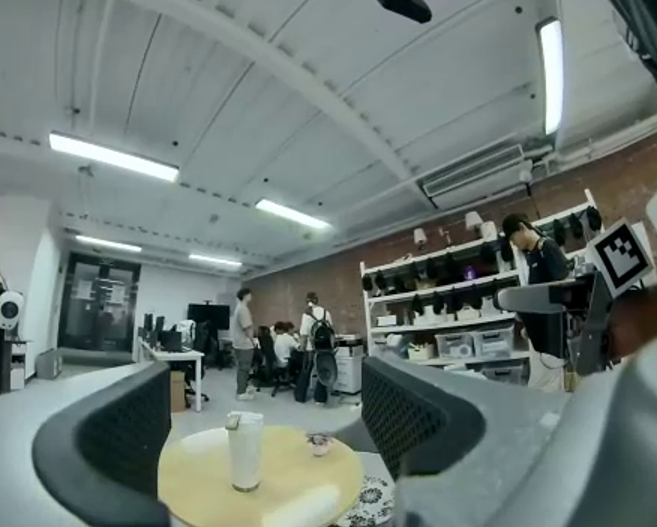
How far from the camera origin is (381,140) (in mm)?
2288

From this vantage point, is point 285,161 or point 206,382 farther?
point 206,382

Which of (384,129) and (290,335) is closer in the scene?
(384,129)

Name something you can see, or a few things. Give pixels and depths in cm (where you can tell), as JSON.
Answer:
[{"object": "bottle", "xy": [243, 451], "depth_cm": 43.4}, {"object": "table", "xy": [297, 502]}]

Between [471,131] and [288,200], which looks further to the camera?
[288,200]

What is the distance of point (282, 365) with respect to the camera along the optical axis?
144.12 inches

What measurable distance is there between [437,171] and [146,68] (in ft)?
11.13

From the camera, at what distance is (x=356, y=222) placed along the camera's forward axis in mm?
4328

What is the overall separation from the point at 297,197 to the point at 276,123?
1.42 m

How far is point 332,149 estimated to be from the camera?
2.37 meters

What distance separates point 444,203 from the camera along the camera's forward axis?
325.1 cm

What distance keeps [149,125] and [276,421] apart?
3.59 meters

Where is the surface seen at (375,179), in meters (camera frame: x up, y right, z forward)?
(1.140, 0.678, 3.055)

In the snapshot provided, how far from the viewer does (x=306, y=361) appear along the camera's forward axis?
327.4cm

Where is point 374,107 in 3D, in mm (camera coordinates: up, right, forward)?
(1445, 491, 1900)

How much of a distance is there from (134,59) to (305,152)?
6.136 ft

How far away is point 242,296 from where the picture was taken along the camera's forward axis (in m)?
3.42

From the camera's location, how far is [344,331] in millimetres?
4393
